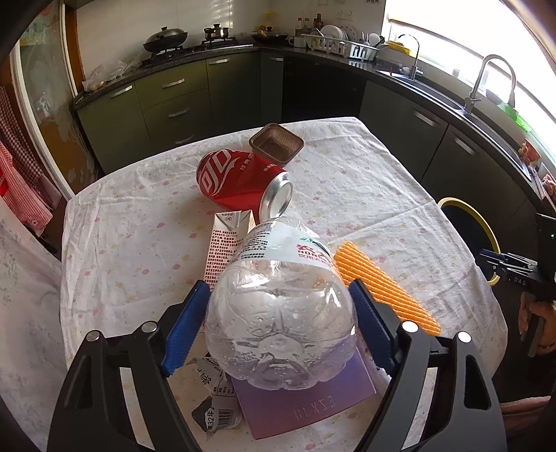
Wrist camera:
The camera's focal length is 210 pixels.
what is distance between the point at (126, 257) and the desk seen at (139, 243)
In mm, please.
25 millimetres

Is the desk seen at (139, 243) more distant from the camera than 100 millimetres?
yes

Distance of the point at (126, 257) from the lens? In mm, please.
218 millimetres

